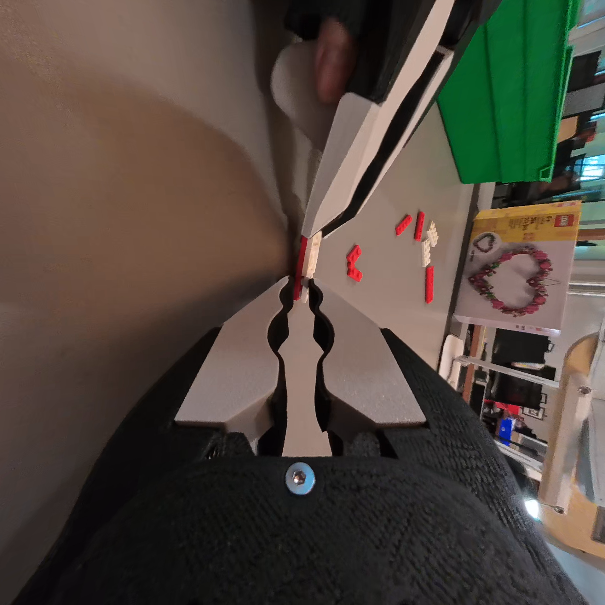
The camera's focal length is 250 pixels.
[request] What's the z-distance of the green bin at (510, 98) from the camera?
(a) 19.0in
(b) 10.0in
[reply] b
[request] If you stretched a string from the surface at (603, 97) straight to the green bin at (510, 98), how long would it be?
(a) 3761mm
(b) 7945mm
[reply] a
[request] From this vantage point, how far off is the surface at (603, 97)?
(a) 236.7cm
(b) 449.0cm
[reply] a
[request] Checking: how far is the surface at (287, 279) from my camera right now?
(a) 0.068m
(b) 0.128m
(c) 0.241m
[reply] b
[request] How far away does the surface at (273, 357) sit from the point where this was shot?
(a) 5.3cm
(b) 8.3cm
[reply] b
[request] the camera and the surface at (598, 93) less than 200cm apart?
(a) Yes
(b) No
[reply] b
